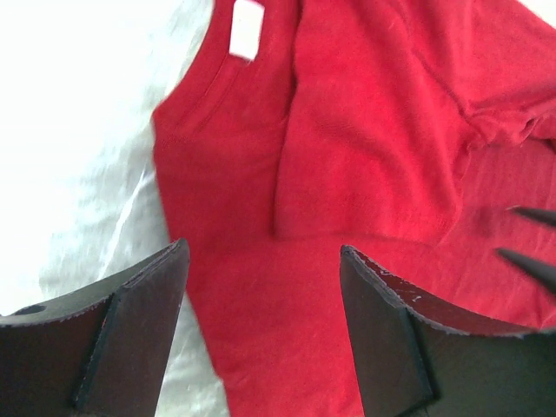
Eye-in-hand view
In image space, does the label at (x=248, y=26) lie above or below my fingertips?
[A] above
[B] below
A
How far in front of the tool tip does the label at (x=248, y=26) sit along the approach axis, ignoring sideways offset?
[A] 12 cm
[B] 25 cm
A
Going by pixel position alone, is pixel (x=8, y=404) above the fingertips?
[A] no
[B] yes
A
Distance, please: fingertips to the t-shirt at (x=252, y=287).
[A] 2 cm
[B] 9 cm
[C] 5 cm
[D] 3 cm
B
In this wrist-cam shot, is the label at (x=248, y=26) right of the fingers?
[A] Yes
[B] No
B
